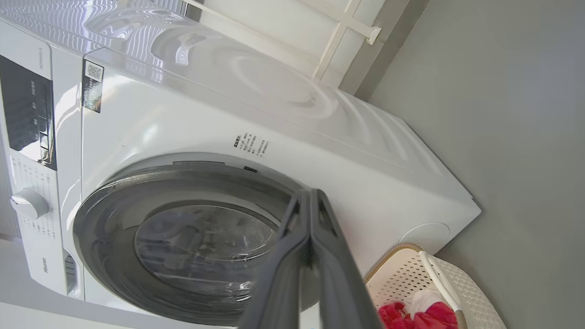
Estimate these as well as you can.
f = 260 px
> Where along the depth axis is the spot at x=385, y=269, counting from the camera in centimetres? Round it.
about 51 centimetres
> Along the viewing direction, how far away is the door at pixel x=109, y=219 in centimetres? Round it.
about 42 centimetres
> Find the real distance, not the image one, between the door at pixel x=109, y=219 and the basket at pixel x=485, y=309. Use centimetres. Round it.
about 63 centimetres
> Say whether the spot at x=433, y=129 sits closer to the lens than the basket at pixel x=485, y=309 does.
no
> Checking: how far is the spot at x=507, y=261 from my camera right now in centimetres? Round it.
about 45 centimetres
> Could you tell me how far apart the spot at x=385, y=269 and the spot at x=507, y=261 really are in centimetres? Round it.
about 22 centimetres
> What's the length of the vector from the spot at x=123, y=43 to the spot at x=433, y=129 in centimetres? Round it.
about 78 centimetres
